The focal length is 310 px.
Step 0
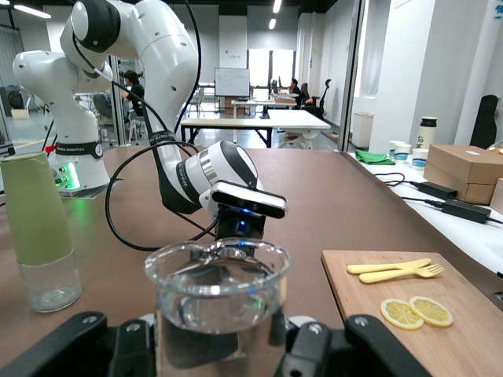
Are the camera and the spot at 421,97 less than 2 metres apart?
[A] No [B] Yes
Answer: [A]
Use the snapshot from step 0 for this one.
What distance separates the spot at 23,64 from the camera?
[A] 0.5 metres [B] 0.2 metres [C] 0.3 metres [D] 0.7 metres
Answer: [D]
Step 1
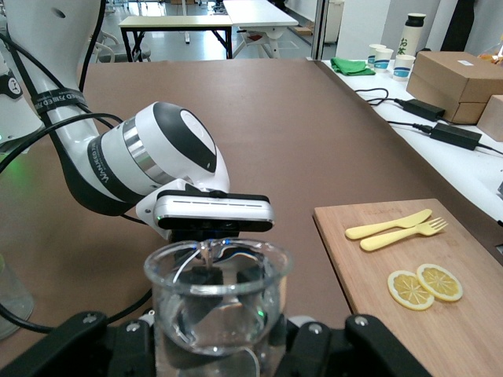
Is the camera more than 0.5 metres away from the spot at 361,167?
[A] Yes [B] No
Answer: [A]
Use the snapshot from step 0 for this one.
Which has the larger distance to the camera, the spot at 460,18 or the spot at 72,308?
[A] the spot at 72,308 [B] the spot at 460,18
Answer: [B]
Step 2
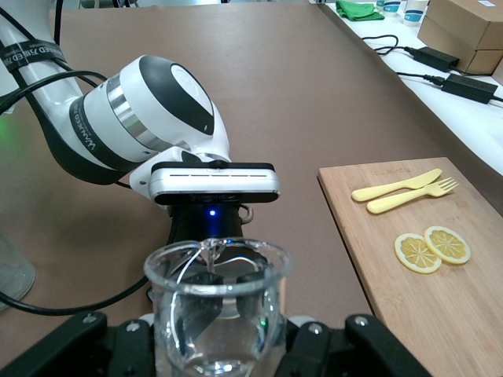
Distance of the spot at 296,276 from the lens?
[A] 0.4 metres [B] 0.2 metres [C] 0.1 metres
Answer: [A]
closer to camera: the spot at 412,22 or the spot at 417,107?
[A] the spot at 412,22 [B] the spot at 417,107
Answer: [B]
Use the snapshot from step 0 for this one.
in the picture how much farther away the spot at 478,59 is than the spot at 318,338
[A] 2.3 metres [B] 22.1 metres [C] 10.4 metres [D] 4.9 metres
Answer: [A]
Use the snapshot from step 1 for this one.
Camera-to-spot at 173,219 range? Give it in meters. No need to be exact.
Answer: 0.2 metres.
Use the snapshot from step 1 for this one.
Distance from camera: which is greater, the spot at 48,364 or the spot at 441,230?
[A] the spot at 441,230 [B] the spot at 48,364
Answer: [A]
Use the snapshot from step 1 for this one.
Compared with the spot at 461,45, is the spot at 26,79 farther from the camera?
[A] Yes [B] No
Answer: [B]
